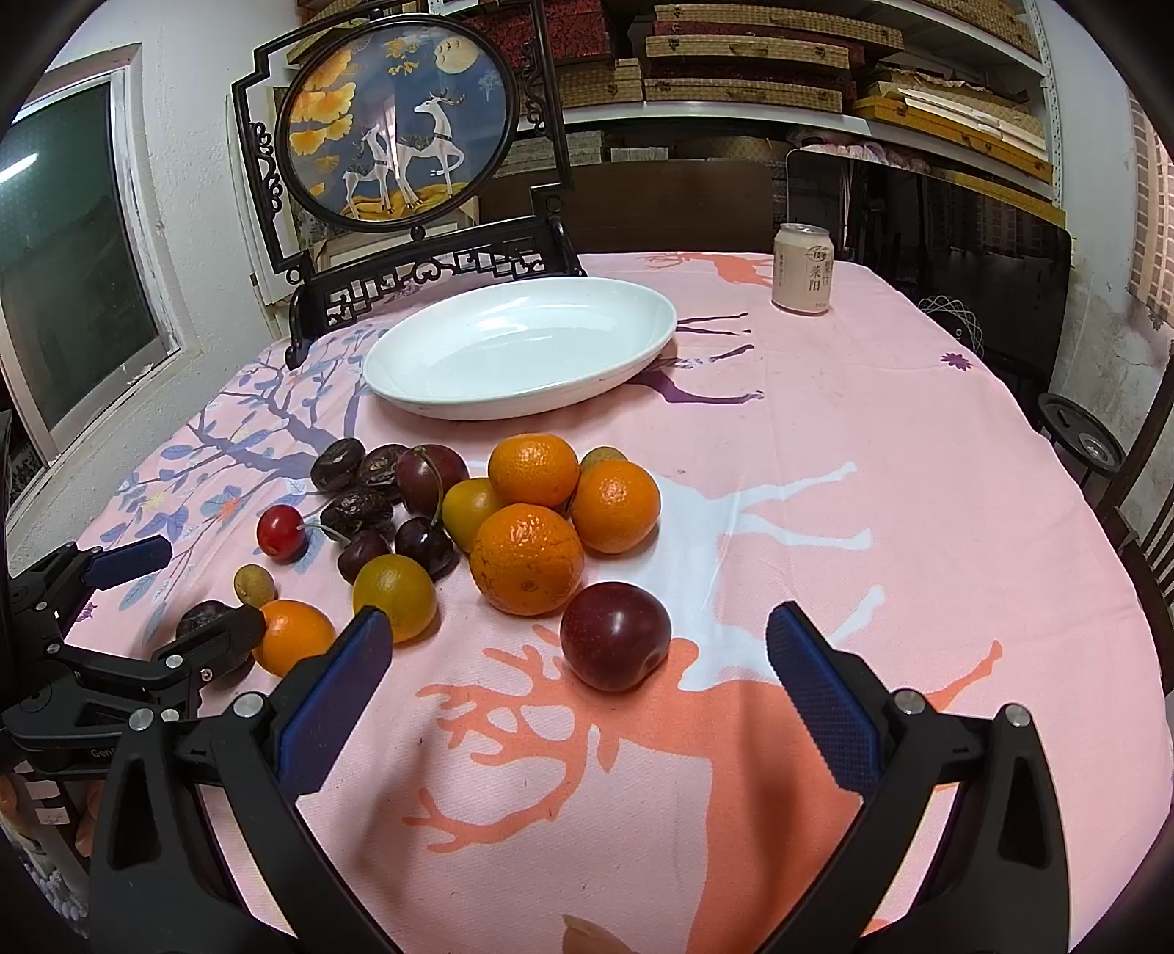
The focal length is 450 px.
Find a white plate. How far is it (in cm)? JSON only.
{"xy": [536, 346], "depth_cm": 37.5}
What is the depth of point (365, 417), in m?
0.325
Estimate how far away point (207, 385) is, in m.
0.993
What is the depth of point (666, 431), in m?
0.268
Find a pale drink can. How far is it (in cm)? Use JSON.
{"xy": [805, 253], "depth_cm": 36.1}
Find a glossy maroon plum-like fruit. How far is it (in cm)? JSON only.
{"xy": [617, 630], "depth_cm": 13.8}
